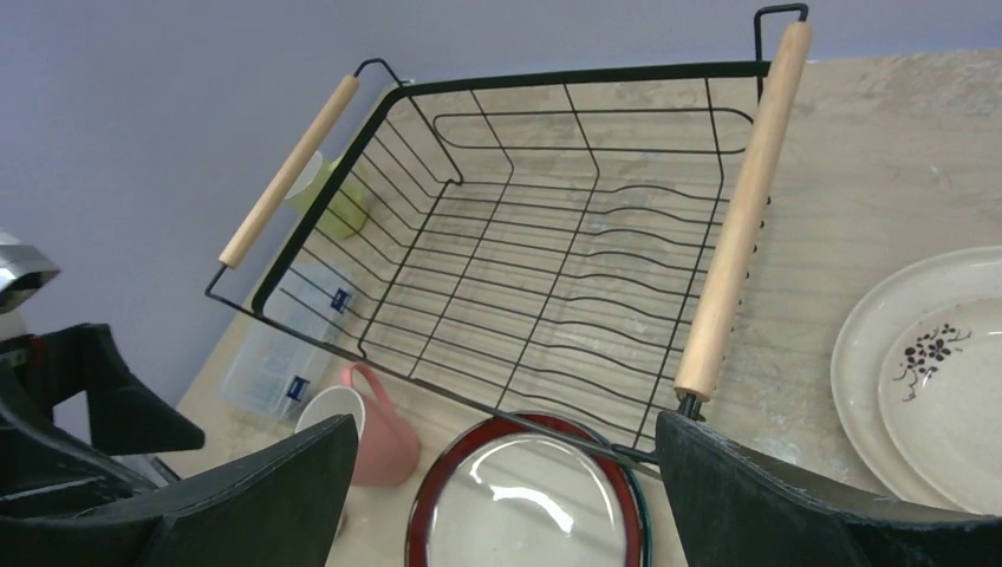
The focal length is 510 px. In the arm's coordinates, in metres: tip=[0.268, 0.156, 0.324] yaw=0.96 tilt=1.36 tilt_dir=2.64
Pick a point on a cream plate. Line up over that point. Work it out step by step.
Cream plate: at (941, 384)
Where the gripper would land: (692, 548)
Error right in the picture ≈ 0.190 m
Error up in the picture ≈ 0.091 m
Picture right, in the arm's axes = (cos(yaw), sin(yaw)) = (cos(0.96), sin(0.96)) = (0.574, 0.819)
Picture up, in the arm's axes = (-sin(yaw), cos(yaw)) = (-0.819, 0.574)
Move = error right × picture right + error up × picture up = 0.190 × (0.574, 0.819) + 0.091 × (-0.819, 0.574) = (0.035, 0.208) m
Target = tip + move = (0.268, 0.156) + (0.035, 0.208) = (0.303, 0.364) m
Distance to move = √(0.035² + 0.208²) = 0.211 m
Lined up to begin with (within 0.02 m)? 0.211 ≥ 0.02, so no
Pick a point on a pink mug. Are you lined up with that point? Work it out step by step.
Pink mug: at (388, 455)
Where the gripper would land: (692, 548)
Error right in the picture ≈ -0.250 m
Error up in the picture ≈ 0.091 m
Picture right, in the arm's axes = (cos(yaw), sin(yaw)) = (cos(0.96), sin(0.96)) = (0.574, 0.819)
Picture up, in the arm's axes = (-sin(yaw), cos(yaw)) = (-0.819, 0.574)
Move = error right × picture right + error up × picture up = -0.250 × (0.574, 0.819) + 0.091 × (-0.819, 0.574) = (-0.218, -0.153) m
Target = tip + move = (0.268, 0.156) + (-0.218, -0.153) = (0.050, 0.003) m
Distance to move = √((-0.218)² + (-0.153)²) = 0.266 m
Lined up (within 0.02 m)? 0.266 ≥ 0.02, so no
